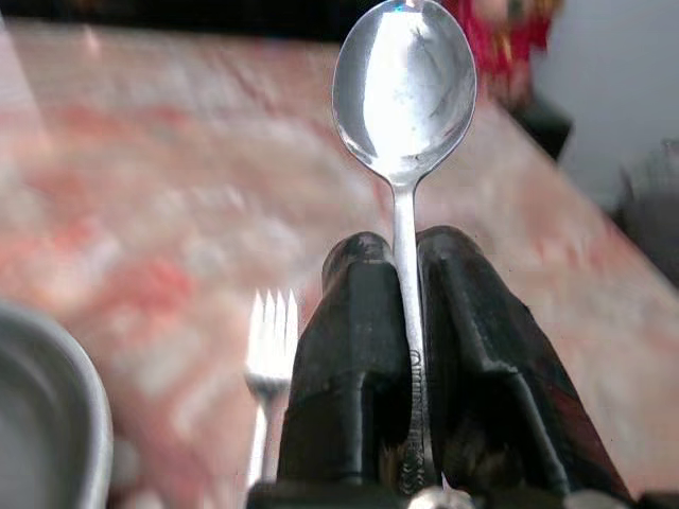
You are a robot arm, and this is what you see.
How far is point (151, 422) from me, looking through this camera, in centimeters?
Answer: 19.0 cm.
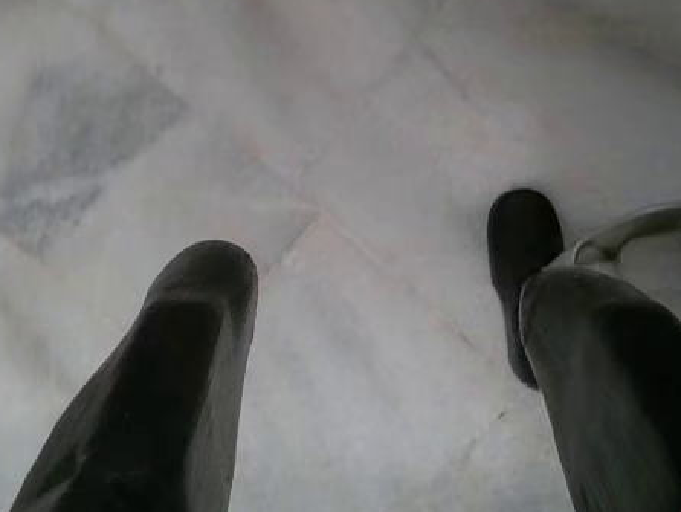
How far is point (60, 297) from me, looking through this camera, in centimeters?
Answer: 71.8 cm.
